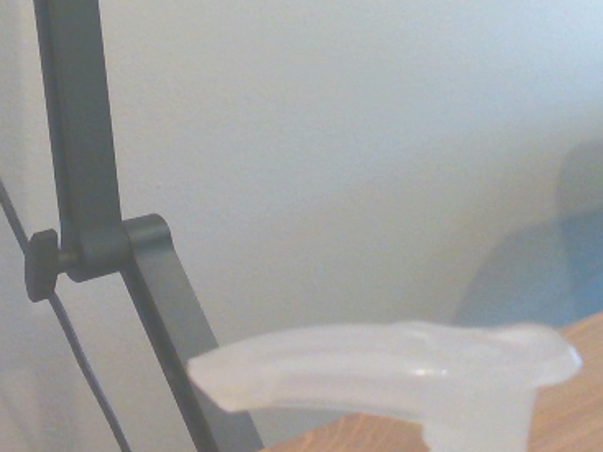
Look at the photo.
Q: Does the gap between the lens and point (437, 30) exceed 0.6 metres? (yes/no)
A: yes
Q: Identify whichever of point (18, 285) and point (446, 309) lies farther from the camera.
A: point (446, 309)
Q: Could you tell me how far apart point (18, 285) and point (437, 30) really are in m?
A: around 0.412 metres
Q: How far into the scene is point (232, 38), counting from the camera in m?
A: around 0.711 metres
